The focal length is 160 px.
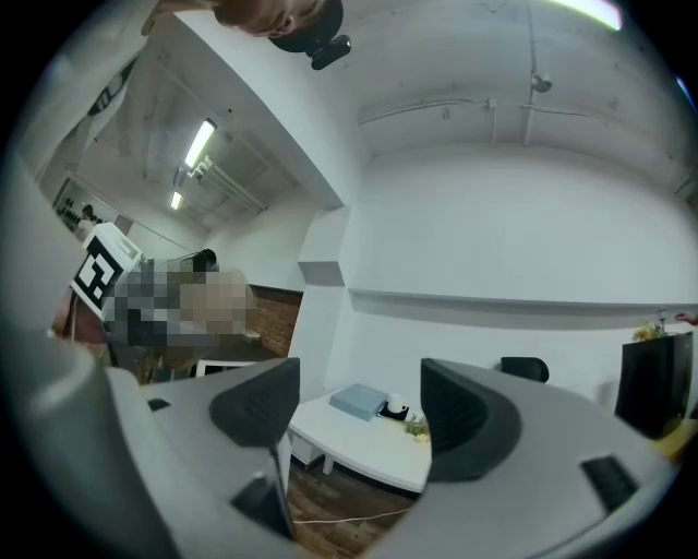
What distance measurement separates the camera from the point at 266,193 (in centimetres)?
274.5

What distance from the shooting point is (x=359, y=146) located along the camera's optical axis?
153.8cm

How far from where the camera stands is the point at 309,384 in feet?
3.43

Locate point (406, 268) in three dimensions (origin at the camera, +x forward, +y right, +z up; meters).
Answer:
(1.094, 0.367, 0.069)

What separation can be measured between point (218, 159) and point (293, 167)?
2.28 m

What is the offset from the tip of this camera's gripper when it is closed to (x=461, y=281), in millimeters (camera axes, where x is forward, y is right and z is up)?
(795, 676, 34)

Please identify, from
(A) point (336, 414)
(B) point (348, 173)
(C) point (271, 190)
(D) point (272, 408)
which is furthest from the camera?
(C) point (271, 190)

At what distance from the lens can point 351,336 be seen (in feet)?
4.11

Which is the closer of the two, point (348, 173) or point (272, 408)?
point (272, 408)

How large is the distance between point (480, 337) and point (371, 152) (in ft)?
7.30

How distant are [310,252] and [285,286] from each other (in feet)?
1.88

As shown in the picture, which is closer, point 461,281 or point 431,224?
point 461,281

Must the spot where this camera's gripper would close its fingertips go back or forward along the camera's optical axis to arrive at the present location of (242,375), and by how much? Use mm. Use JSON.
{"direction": "back", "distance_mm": 46}

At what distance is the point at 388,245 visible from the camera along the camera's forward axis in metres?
1.23

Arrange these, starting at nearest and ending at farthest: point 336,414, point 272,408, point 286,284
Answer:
point 272,408 → point 336,414 → point 286,284

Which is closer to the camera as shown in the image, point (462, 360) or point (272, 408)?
point (272, 408)

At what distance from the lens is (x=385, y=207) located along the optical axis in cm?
138.2

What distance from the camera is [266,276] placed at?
186.8cm

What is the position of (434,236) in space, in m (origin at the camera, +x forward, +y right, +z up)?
(1.087, 0.586, 0.298)

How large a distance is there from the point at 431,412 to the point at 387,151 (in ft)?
7.62

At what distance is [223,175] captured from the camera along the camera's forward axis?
6.352 ft

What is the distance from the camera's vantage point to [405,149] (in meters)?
1.60

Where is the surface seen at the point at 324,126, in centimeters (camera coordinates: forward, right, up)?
(102.7, -22.5, 121.4)

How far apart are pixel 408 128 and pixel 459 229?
133.1cm

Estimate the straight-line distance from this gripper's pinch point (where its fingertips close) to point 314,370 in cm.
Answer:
117.1

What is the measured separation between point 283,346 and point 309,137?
1.83 m

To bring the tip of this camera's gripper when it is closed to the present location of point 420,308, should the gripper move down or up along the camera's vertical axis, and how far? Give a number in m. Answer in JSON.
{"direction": "down", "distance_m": 0.163}
